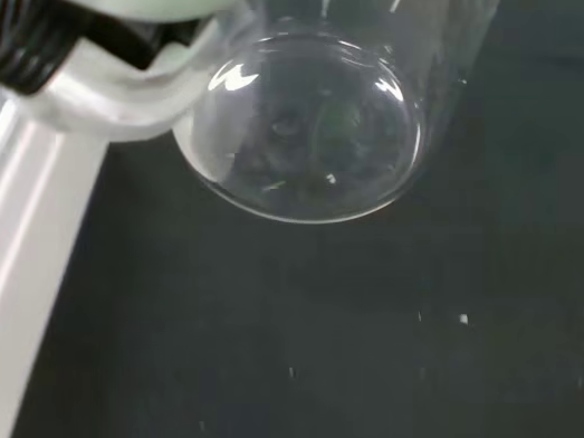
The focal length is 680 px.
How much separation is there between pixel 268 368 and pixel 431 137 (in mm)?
160

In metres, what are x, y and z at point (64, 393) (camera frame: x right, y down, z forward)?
(-0.075, 0.058, 0.225)

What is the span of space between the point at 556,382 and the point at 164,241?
15.8 centimetres

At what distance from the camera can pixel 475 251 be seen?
0.970 feet

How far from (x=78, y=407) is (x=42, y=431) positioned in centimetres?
1.3

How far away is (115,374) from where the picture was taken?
232 mm

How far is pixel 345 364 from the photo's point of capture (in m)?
0.248

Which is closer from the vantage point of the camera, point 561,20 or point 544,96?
point 544,96

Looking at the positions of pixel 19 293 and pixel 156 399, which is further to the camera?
pixel 156 399

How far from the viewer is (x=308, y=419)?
9.11 inches

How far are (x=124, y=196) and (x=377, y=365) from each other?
0.126m

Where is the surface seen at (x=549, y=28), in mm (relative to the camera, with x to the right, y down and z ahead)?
(163, -121, 437)

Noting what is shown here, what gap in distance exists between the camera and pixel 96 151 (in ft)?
0.902

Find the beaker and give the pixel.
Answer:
(305, 130)

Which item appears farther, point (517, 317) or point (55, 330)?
point (517, 317)

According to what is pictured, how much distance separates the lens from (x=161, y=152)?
12.20 inches

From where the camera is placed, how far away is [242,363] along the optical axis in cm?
24.2

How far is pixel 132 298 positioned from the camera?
254 millimetres
